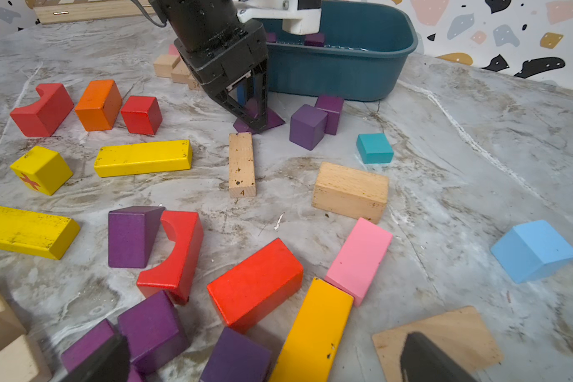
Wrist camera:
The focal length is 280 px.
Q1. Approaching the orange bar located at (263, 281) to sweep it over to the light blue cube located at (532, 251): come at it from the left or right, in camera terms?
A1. Left

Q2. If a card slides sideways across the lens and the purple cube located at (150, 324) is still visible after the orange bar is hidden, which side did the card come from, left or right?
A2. Right

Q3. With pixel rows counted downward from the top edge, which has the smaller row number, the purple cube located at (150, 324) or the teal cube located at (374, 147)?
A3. The teal cube

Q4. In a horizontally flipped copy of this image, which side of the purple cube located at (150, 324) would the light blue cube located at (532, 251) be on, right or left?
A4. Left

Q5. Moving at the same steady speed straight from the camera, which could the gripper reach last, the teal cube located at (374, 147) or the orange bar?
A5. The teal cube

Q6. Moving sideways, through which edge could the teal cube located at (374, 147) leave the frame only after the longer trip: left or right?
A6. Left

